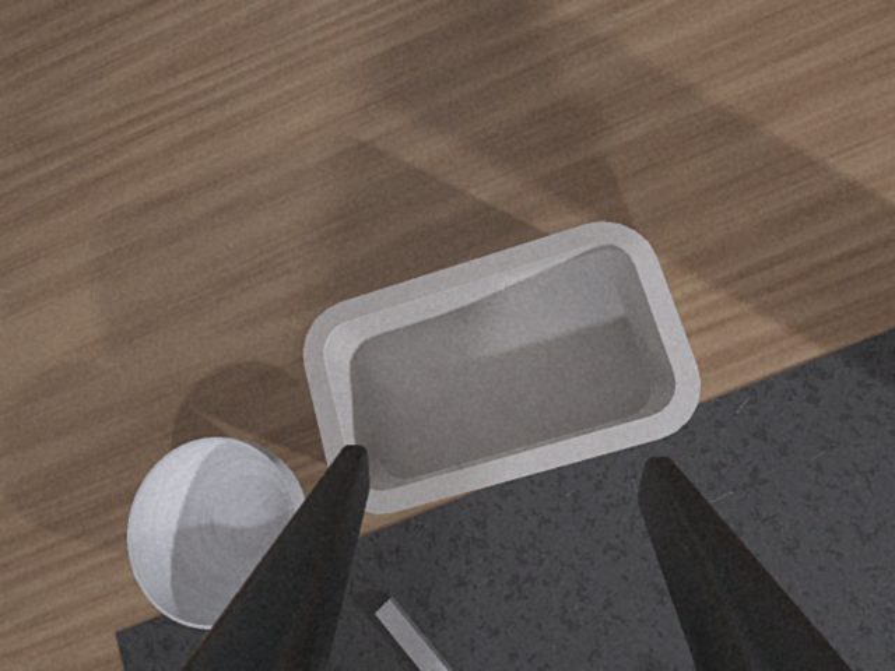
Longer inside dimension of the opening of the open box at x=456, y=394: 133 millimeters
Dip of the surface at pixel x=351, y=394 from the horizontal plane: 90 degrees
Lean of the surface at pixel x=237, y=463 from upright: 47 degrees
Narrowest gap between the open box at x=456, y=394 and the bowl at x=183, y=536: 25 millimeters
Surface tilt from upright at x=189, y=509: 45 degrees
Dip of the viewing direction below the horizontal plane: 78 degrees
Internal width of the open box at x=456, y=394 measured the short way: 72 millimeters
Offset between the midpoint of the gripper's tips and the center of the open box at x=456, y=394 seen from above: 35 millimeters
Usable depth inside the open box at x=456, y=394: 45 millimeters
